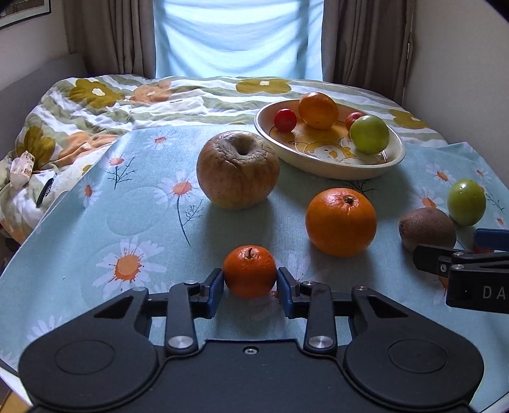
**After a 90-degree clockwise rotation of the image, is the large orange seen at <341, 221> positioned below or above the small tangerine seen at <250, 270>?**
Below

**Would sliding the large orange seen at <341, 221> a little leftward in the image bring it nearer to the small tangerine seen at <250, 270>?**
Yes

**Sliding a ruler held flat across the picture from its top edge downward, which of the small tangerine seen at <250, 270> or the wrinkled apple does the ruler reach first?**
The wrinkled apple

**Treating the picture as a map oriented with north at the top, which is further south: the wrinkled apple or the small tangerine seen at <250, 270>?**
The small tangerine

